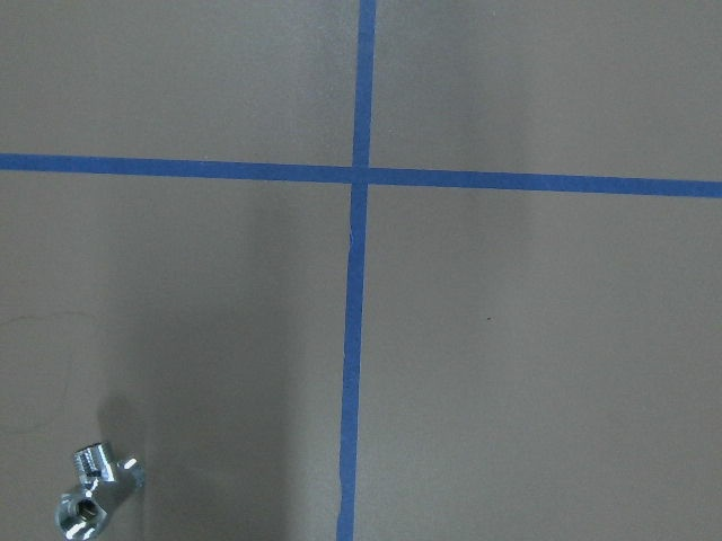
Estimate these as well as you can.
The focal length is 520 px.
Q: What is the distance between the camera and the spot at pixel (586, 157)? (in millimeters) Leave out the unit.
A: 319
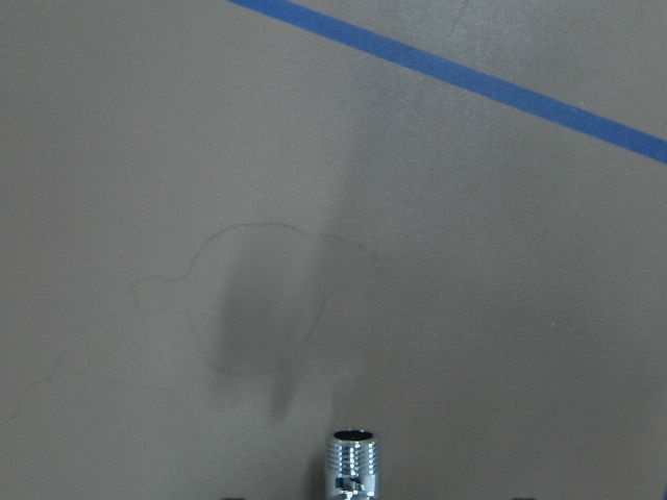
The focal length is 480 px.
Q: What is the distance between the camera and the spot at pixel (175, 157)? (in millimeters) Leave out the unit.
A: 218
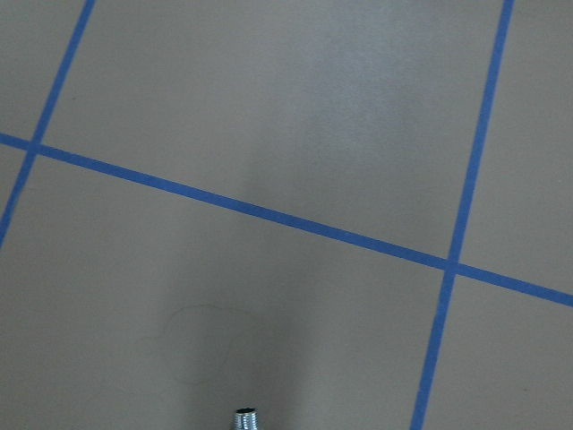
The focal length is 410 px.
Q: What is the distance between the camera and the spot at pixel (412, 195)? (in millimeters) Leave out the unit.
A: 378
